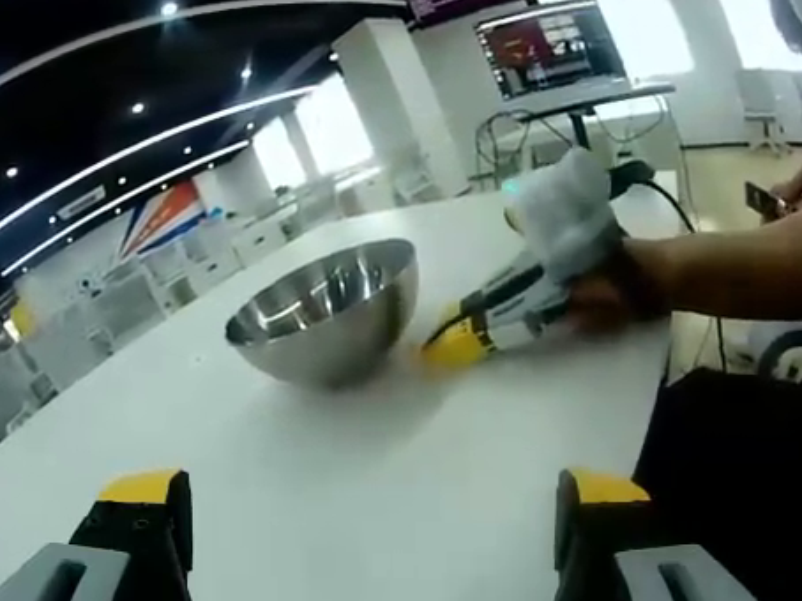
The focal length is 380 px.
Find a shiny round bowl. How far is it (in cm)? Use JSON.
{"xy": [322, 326], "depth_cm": 27.2}
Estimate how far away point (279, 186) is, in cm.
600.7
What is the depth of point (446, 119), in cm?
440.2
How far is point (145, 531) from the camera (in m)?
0.064
